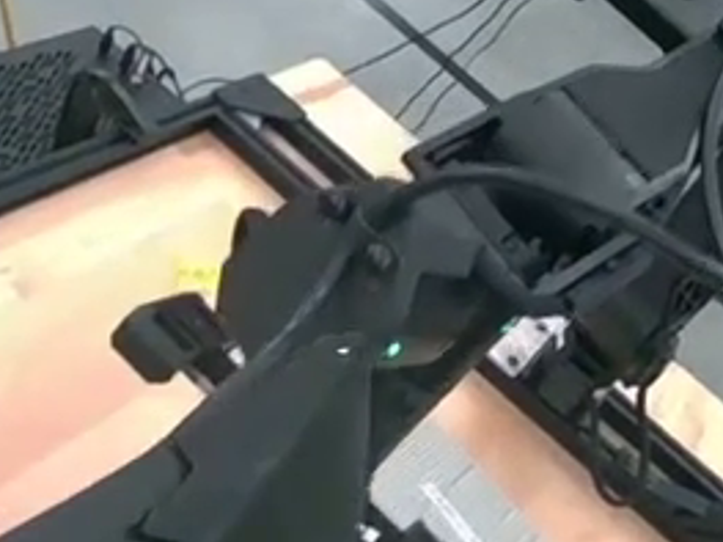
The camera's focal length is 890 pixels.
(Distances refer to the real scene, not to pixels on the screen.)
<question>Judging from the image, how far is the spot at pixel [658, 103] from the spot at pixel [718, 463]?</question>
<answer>Just about 502 millimeters.</answer>
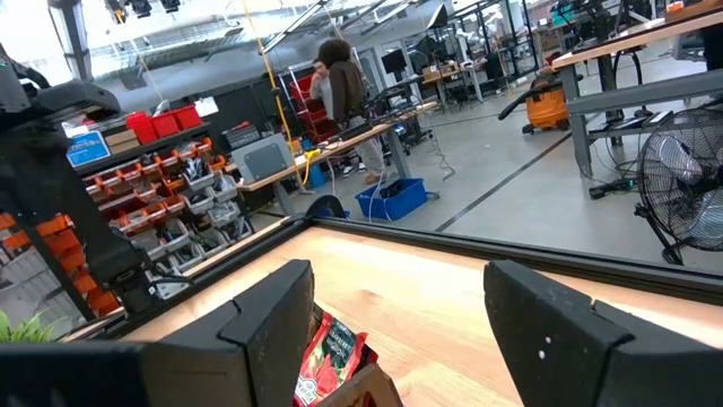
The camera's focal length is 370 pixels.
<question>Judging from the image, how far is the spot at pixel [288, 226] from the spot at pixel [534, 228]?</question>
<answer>Just about 1738 millimeters.</answer>
